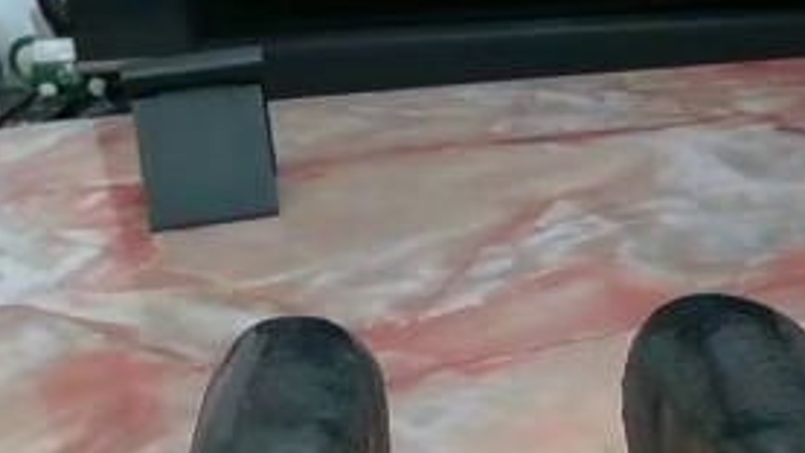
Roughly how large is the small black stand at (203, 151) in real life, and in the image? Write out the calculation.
Real span ≈ 8.3 cm
Opposite edges: (190, 57), (213, 220)
Span in the image = √((213 - 190)² + (220 - 57)²) = 165 px
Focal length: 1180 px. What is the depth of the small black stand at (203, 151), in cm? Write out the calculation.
Depth = focal length · real span / span in the image = 1180 · 8.3 / 165 = 59.4 cm
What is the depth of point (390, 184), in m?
0.619
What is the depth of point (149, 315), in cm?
48.9
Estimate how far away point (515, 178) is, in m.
0.611
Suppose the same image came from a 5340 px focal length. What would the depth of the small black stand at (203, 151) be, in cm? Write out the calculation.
Depth = focal length · real span / span in the image = 5340 · 8.3 / 165 = 268.6 cm
